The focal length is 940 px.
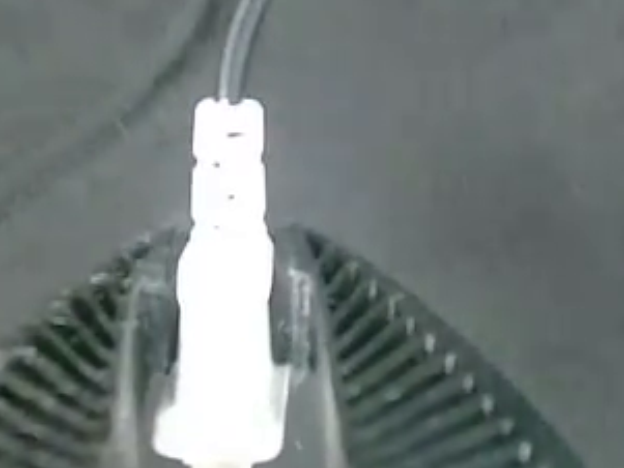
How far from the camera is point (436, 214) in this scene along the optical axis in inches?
9.86

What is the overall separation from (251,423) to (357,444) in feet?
0.096

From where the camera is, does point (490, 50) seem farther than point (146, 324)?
Yes

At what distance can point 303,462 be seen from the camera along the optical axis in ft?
0.936

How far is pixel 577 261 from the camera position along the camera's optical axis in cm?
26.1

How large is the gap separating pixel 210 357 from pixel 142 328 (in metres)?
0.011

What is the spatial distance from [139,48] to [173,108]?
1.7 cm

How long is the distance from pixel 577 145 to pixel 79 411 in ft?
0.582

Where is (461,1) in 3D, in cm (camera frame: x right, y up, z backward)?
(3.6, 5.6, -22.3)

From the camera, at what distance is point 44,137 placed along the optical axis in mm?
231

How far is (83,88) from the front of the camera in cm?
22.6

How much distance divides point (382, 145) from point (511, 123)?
33 millimetres

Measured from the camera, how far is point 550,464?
3.55 inches

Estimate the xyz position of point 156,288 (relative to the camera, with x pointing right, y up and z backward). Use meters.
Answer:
(-0.019, -0.007, -0.119)

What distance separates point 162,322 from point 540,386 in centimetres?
18.5

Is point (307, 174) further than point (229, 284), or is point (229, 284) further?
point (307, 174)

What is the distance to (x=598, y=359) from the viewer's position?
27.7 cm

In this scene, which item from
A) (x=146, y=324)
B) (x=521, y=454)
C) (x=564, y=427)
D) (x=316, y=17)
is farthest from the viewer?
(x=564, y=427)

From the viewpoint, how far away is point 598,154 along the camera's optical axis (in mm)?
246

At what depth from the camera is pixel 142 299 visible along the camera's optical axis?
0.384ft

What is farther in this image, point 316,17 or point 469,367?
point 316,17

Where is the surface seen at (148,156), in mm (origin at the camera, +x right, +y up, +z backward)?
(-41, 20, -236)

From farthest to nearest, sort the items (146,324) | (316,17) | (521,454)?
(316,17)
(146,324)
(521,454)
